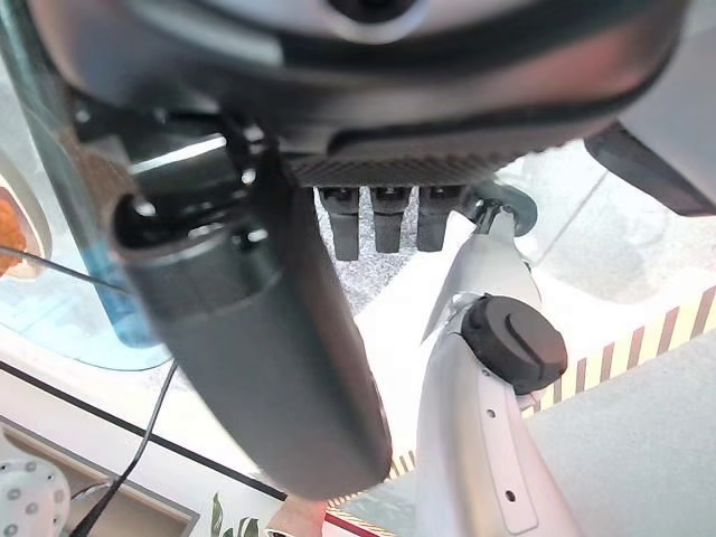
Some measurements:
What's the range from the camera to the surface at x=470, y=73?
That's 4 cm.
What's the as-the-crow-flies distance from the surface at x=414, y=278 to the surface at x=470, y=73?
About 74 cm apart.
What's the distance from my viewpoint to the surface at x=237, y=234?
The camera is 5 cm from the surface at x=237, y=234.
What's the spatial distance between the surface at x=237, y=234 and the surface at x=559, y=499?
23 cm or so.
Does the camera see the surface at x=350, y=151 at a greater distance than the surface at x=559, y=499?
No.
Which sits closer to the camera, the surface at x=642, y=273 or the surface at x=514, y=373, in this frame?
The closer one is the surface at x=514, y=373.
distance camera the surface at x=414, y=278
I'd say 77 cm.
